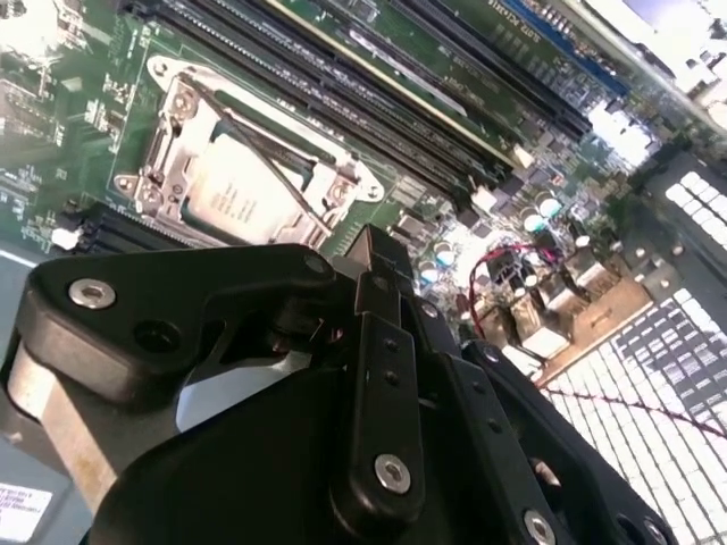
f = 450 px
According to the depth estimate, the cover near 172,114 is 0.171 m from the camera.
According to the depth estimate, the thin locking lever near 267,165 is 0.181 m from the camera.
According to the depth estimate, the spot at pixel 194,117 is 0.171 m from the camera.
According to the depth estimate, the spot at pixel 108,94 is 0.172 m from the camera.
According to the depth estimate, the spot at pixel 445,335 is 0.114 m from the camera.
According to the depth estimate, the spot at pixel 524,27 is 0.154 m from the camera.
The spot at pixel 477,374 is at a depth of 0.094 m.
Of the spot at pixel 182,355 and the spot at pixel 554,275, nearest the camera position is the spot at pixel 182,355.
